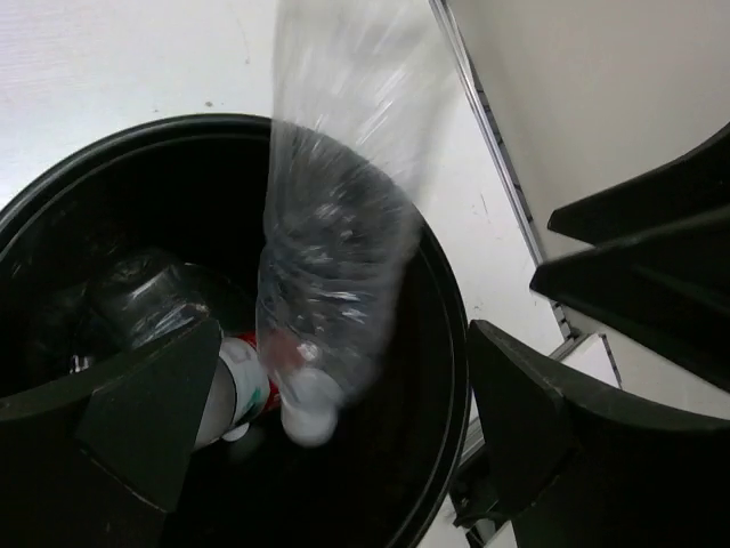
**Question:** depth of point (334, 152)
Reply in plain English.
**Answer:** I'd say 8.9 inches.

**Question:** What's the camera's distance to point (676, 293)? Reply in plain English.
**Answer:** Roughly 6.2 inches.

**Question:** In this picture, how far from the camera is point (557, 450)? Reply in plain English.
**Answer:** Its depth is about 3.2 inches.

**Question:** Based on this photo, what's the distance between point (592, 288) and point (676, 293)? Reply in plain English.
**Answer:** That's roughly 1.1 inches.

